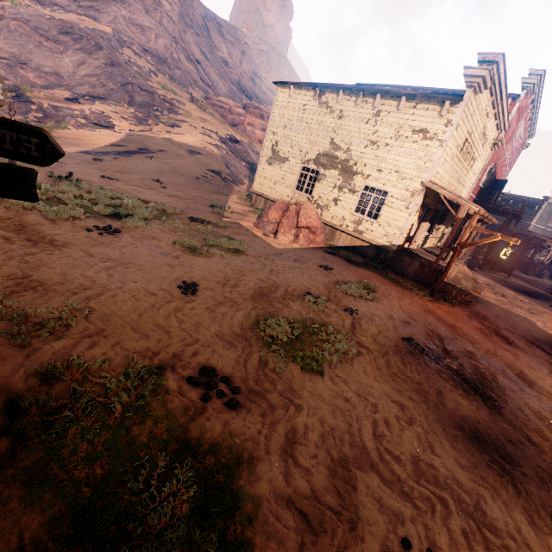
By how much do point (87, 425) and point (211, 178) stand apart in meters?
20.9

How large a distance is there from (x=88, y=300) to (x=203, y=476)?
3492 mm

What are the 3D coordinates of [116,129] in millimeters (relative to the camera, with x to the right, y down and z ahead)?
(-14003, -12795, 24156)

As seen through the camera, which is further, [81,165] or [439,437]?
[81,165]

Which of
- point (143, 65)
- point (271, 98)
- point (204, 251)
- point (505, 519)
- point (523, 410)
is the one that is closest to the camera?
point (505, 519)

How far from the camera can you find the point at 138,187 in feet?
44.8

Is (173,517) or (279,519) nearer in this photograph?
(173,517)

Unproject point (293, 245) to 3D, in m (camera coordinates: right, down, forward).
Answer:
(0.79, -1.37, 12.35)

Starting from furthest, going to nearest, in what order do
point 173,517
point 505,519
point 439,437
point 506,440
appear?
point 506,440
point 439,437
point 505,519
point 173,517

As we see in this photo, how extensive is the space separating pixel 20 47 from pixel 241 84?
39.9 meters

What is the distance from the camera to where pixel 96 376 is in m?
3.40

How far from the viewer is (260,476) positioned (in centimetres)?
296

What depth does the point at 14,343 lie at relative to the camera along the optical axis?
11.4ft

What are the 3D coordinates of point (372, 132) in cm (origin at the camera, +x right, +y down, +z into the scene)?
(448, -669, 1287)

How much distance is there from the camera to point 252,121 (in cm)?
3994

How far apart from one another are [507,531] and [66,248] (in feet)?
28.6

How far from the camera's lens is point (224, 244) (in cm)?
953

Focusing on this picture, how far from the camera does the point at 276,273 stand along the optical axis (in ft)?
28.3

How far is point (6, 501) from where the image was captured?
217 centimetres

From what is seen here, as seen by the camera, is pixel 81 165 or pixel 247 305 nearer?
pixel 247 305

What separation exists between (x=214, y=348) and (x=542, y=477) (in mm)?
5345

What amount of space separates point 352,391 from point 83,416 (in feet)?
12.5

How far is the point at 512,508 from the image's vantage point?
350 cm
